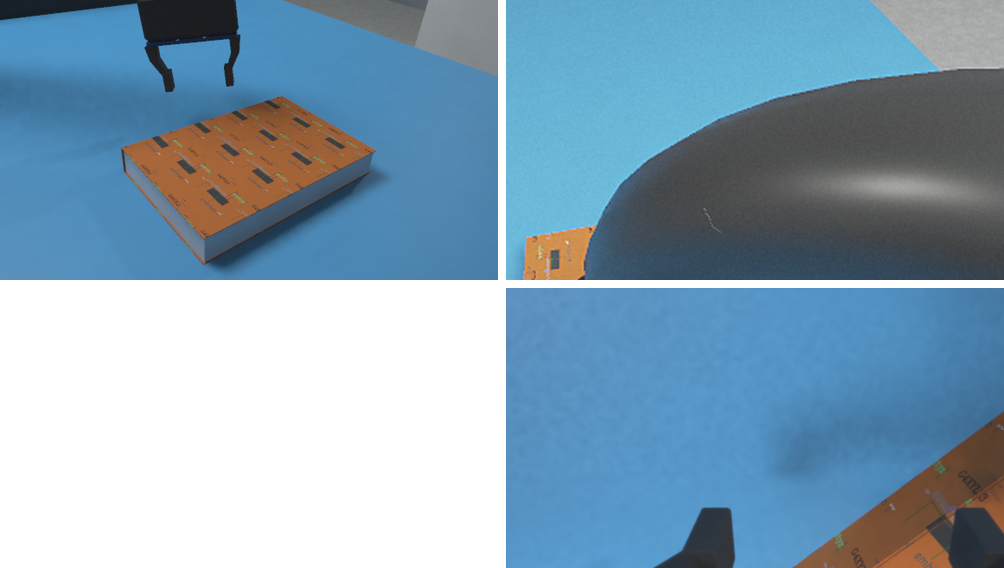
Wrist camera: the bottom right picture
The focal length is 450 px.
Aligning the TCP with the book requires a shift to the right.
